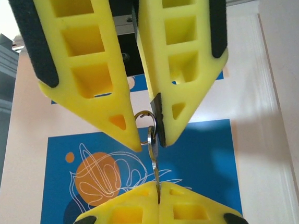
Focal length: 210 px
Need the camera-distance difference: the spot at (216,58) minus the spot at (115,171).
-22.0 in
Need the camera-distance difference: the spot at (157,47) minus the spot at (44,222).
-23.0 in
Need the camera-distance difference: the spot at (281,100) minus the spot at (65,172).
-7.1 in
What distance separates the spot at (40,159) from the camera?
28.4 in
